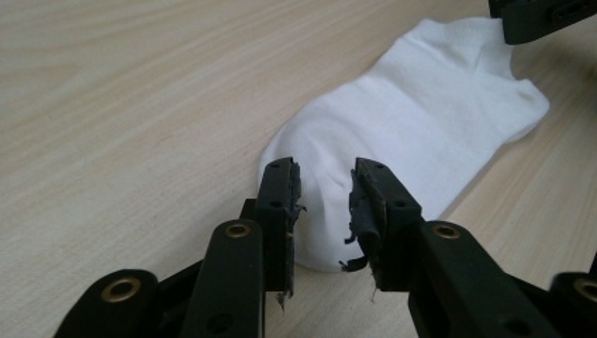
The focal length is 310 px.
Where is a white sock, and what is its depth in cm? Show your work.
Position in the image: (425, 116)
Opposite edges: (354, 80), (445, 206)
Span in pixels = sqrt((445 - 354)**2 + (206 - 80)**2) = 155 px
True span ~ 7.7 cm
Depth = focal length * true span / span in pixels = 310 * 7.7 / 155 = 15.4 cm
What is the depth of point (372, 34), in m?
0.207
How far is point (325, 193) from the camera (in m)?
0.106
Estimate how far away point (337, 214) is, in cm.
10.3
